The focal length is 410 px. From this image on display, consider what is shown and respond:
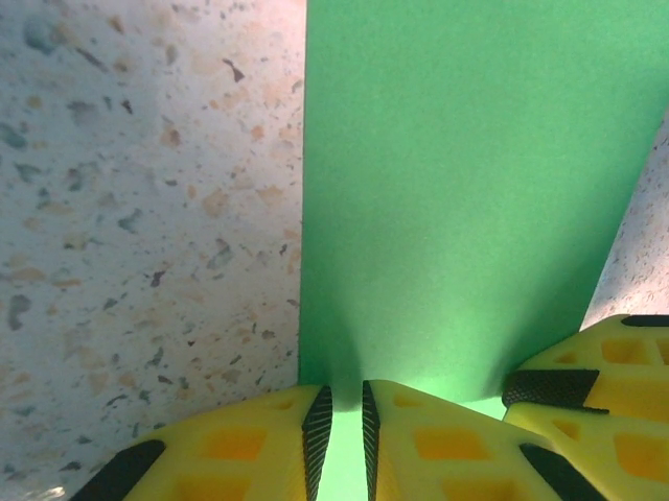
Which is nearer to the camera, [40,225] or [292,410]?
[40,225]

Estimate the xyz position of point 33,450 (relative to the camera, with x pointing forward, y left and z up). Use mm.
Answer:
(61, 45, -30)

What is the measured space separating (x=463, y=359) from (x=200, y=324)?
0.07 meters

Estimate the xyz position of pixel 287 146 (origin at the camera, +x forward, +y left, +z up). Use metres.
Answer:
(0.065, 0.007, 0.017)

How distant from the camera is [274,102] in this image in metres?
0.06

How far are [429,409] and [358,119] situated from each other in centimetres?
5.3

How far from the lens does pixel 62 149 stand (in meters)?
0.05

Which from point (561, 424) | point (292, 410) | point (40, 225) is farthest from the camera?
point (561, 424)

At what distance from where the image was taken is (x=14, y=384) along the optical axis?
0.06 m

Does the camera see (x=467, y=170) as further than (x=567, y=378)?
No

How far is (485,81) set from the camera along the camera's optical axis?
8.0cm

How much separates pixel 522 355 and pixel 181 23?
0.385ft

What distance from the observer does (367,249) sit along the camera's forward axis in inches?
3.18

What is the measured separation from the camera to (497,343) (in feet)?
0.37

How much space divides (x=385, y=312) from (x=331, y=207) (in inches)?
1.13

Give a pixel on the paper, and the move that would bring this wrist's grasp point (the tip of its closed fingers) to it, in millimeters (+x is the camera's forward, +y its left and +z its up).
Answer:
(460, 198), offset (-6, -26, 45)

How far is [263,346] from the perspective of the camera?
0.253 feet

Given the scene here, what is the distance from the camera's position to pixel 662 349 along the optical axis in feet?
0.35
